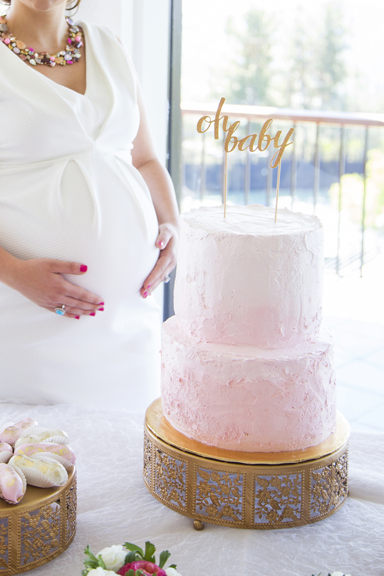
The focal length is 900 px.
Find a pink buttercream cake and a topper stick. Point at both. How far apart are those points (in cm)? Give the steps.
Pink buttercream cake: at (248, 333), depth ≈ 126.3 cm
Topper stick: at (225, 184), depth ≈ 132.4 cm
Offset in the image plane ≈ 21.8 cm
Depth offset = 132.4 - 126.3 = 6.1 cm
Total distance = sqrt(offset in the image plane^2 + depth offset^2) = sqrt(21.8^2 + 6.1^2) = 22.6 cm
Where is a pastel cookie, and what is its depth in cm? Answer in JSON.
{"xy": [49, 452], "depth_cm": 121.5}
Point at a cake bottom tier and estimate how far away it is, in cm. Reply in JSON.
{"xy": [247, 392], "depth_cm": 125.3}
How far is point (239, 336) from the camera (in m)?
1.268
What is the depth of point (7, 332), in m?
1.605
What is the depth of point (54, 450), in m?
1.223
